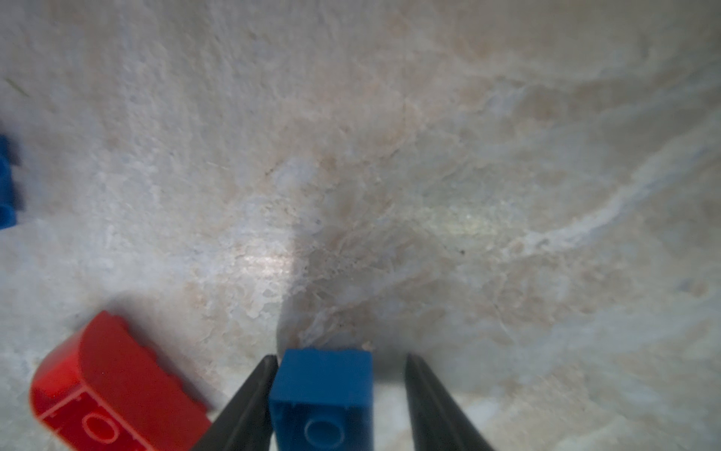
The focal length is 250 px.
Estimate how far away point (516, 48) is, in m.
0.066
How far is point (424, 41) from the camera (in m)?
0.067
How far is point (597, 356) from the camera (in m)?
0.089
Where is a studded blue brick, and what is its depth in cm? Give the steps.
Location: (321, 392)
Edges: (269, 399), (372, 399)
Size in pixels = 372 − 269 = 103 px
Physical size ≈ 3.1 cm
Depth = focal length × physical size / size in pixels = 250 × 3.1 / 103 = 7.5 cm
